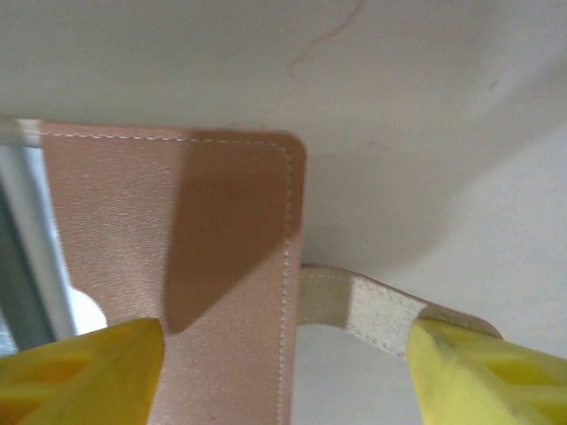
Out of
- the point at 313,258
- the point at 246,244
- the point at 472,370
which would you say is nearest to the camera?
the point at 472,370

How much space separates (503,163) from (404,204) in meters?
0.032

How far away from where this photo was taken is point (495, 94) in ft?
0.313

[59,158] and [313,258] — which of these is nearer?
[59,158]

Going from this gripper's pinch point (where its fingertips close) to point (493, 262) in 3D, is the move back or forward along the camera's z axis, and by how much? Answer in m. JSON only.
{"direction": "forward", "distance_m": 0.029}

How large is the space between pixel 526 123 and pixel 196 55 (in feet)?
0.309

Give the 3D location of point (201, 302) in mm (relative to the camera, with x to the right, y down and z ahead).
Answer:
(-21, 24, 92)

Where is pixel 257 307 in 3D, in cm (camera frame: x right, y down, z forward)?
(-0.7, 2.6, 9.4)

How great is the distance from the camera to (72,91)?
82 mm

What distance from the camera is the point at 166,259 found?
0.088 m

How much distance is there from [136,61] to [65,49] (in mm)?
16

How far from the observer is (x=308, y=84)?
0.088 m

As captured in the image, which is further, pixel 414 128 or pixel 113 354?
pixel 414 128

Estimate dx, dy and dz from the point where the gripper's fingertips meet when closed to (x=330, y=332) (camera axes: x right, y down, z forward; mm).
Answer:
(16, 10, 34)

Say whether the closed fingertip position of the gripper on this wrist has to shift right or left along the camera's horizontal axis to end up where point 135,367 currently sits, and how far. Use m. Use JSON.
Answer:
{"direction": "left", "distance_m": 0.034}

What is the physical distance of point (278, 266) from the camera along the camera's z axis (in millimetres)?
90

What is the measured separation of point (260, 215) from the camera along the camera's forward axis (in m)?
0.084

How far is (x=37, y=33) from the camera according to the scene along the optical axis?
0.076 m

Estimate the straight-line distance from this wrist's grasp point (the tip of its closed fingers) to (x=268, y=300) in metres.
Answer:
0.011

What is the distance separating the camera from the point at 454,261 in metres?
0.120

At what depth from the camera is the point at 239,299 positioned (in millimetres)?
92

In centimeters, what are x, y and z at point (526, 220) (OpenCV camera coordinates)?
(8.3, 0.3, 11.6)

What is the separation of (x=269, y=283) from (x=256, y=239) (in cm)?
1.3

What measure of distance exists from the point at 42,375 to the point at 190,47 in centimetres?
7.7

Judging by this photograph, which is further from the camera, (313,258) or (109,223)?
(313,258)

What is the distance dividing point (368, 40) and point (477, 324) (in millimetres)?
75

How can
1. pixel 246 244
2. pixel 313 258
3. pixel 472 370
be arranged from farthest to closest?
1. pixel 313 258
2. pixel 246 244
3. pixel 472 370
